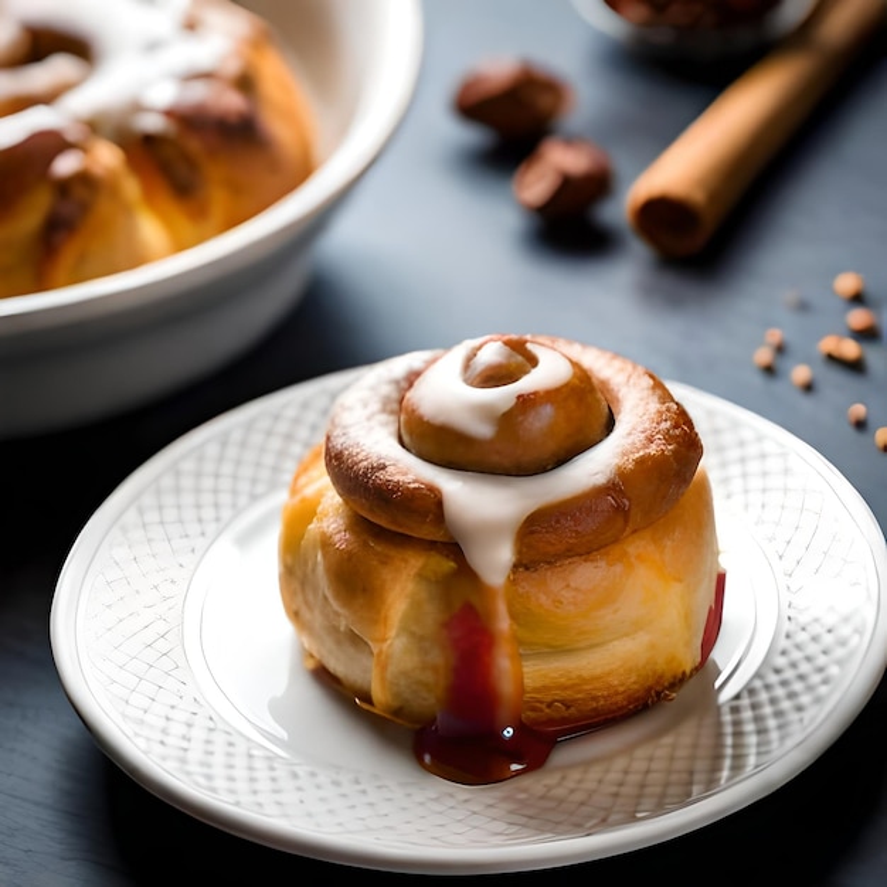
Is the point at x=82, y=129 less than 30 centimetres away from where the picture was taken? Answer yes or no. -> No.
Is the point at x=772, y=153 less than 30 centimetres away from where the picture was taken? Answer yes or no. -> No.
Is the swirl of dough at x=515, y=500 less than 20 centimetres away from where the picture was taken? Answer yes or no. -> No.
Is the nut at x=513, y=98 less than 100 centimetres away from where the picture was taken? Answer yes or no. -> Yes.
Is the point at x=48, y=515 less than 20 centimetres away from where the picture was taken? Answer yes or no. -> No.
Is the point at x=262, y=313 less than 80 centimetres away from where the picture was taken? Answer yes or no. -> Yes.
